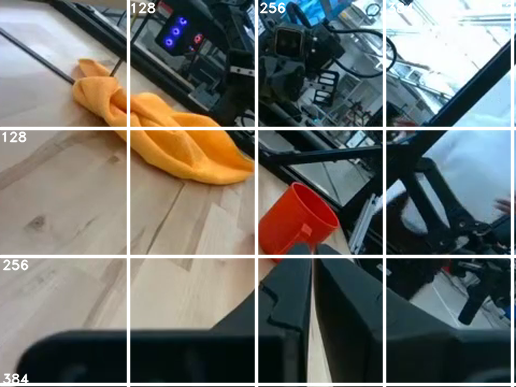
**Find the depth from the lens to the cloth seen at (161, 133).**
It's roughly 447 mm from the lens.

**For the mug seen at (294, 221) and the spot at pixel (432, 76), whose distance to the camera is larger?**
I'd go with the spot at pixel (432, 76).

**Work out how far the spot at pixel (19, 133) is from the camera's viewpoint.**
325 mm from the camera.

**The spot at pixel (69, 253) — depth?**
The depth is 268 mm.

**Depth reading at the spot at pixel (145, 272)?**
That's 300 mm.

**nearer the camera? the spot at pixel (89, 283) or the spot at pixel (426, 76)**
That would be the spot at pixel (89, 283).

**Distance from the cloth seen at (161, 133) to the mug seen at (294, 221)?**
About 204 mm, straight-line.

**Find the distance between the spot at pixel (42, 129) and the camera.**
349 mm.

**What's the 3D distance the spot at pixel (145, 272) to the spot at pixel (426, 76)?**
4914 mm or so.

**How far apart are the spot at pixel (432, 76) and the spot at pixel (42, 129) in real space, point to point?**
I'd say 4903 mm.

